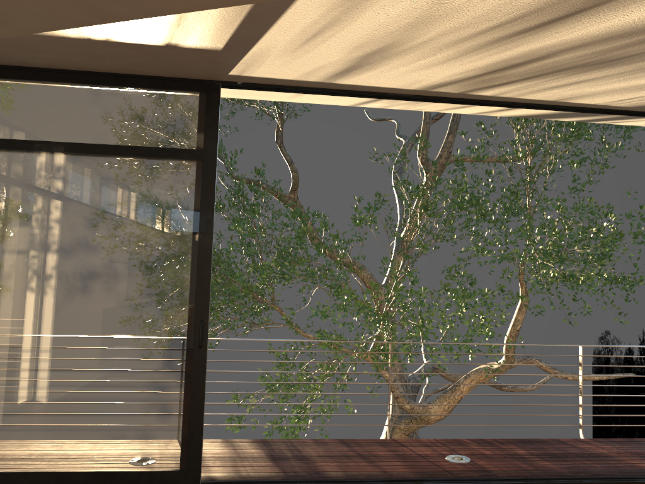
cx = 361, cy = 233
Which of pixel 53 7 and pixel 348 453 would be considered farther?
pixel 348 453

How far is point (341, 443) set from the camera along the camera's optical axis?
14.0 feet

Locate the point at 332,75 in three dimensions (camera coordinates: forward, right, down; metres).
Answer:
(3.18, -0.17, -0.90)

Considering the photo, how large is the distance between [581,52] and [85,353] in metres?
3.12

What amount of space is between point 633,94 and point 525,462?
102 inches

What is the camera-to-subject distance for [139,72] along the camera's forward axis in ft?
11.1

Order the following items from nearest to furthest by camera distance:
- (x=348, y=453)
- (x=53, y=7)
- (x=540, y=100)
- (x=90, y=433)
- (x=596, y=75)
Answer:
1. (x=53, y=7)
2. (x=596, y=75)
3. (x=90, y=433)
4. (x=540, y=100)
5. (x=348, y=453)

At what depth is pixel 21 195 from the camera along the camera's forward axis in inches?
131

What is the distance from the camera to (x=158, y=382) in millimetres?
3334

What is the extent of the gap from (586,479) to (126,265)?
3238 millimetres

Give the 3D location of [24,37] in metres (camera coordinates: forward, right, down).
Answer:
(2.67, -1.62, -0.94)

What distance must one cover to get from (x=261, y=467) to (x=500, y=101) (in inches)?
115

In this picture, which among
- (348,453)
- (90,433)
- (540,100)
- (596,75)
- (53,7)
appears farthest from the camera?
(348,453)

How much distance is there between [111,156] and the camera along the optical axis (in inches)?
134

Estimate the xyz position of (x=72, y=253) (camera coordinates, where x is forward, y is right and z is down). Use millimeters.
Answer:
(3336, -1730, 116)

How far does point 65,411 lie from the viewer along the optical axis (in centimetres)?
326

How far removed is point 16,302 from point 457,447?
319 centimetres

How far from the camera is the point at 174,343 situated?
3.36 m

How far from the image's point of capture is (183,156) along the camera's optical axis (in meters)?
3.45

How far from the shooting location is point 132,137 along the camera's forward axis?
3430 millimetres

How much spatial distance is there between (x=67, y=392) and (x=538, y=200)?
22.6 feet

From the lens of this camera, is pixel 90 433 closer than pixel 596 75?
No

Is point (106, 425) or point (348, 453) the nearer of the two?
point (106, 425)
